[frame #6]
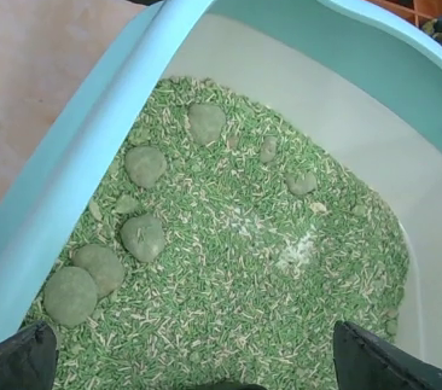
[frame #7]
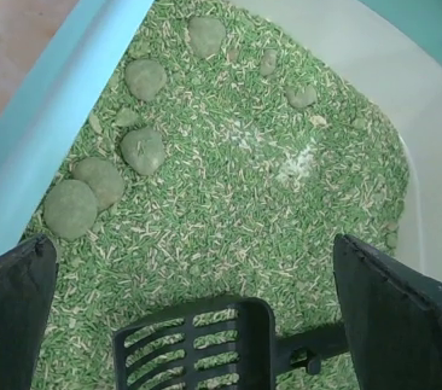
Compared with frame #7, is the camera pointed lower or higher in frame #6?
Higher

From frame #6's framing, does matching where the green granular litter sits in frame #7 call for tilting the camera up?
No

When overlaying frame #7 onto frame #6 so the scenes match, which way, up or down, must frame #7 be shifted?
Down

